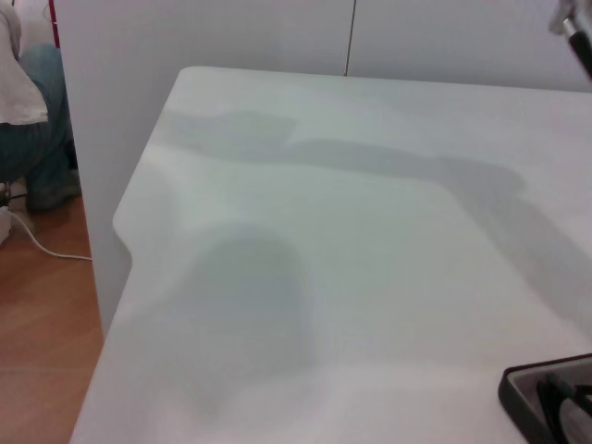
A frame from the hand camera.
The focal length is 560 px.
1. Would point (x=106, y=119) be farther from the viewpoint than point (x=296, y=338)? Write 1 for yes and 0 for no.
1
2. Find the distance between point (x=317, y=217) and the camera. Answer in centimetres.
43.0 centimetres
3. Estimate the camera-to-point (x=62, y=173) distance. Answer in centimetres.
165.7 centimetres
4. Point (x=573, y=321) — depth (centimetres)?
35.9 centimetres
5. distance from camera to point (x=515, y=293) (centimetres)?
37.7 centimetres
